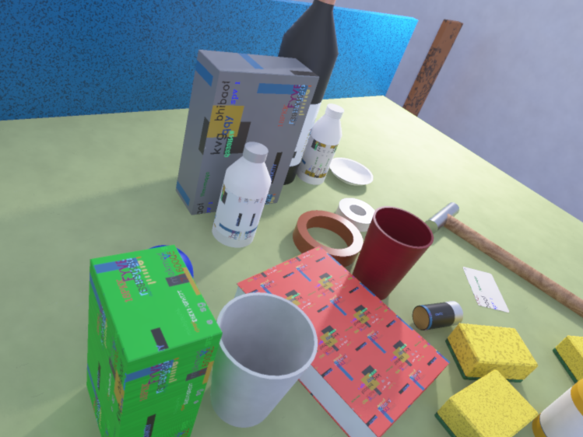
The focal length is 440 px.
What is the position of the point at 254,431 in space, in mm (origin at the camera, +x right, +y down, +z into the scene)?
(-35, 202, 417)

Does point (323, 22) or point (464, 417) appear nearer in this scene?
point (464, 417)

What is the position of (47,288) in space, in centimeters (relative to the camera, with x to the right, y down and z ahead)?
(-26.3, 7.5, 47.4)

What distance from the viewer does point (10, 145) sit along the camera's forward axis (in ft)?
2.116

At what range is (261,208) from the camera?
0.589m

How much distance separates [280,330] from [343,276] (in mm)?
169

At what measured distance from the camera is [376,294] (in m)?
0.599

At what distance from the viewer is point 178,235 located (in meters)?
0.597

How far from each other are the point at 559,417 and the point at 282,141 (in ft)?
1.569

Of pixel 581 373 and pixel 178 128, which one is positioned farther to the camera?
pixel 178 128

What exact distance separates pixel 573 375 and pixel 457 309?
183 mm

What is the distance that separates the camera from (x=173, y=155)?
74.8cm

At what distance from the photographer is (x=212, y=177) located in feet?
2.011

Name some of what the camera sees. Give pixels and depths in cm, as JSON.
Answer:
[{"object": "cup", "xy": [262, 349], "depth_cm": 44.6}, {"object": "box", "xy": [238, 117], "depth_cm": 57.0}, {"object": "bottle", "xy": [242, 197], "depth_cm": 56.0}, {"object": "book", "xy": [352, 345], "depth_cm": 48.7}]

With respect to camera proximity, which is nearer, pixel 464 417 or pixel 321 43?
pixel 464 417

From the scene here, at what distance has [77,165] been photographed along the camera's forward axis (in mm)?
653

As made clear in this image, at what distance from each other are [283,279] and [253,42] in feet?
1.882

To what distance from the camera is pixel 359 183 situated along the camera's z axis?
854mm
